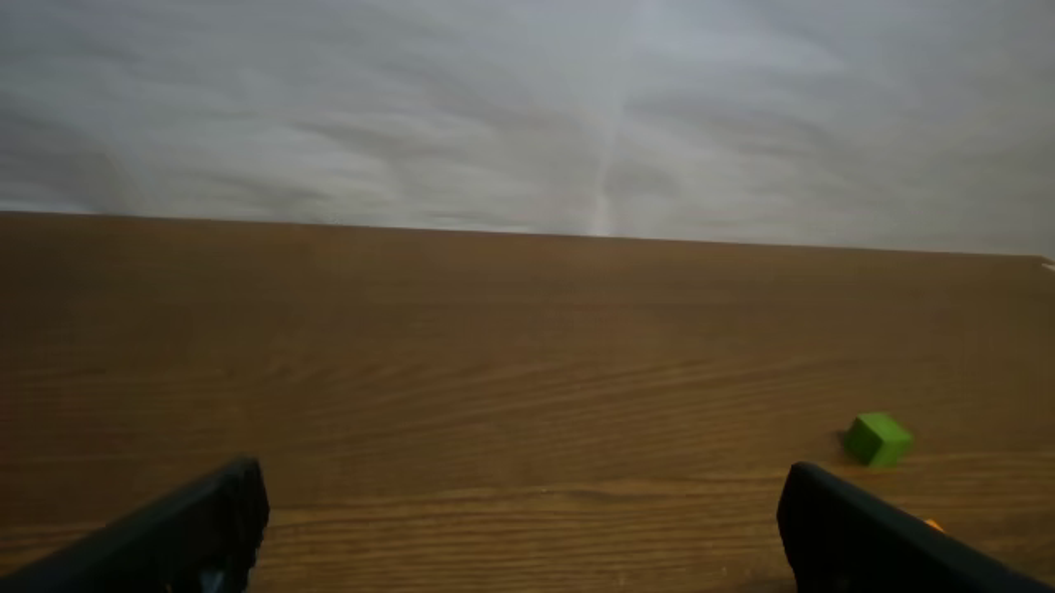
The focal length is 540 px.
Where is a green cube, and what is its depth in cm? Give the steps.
Location: (877, 443)
Edges: (860, 461), (892, 419)
Span in pixels = sqrt((892 - 860)^2 + (461 - 419)^2) = 53 px
True span ≈ 3.8 cm
Depth = focal length * true span / span in pixels = 540 * 3.8 / 53 = 38.7 cm
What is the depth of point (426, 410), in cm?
36.8
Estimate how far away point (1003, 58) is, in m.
0.671
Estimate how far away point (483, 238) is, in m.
0.642
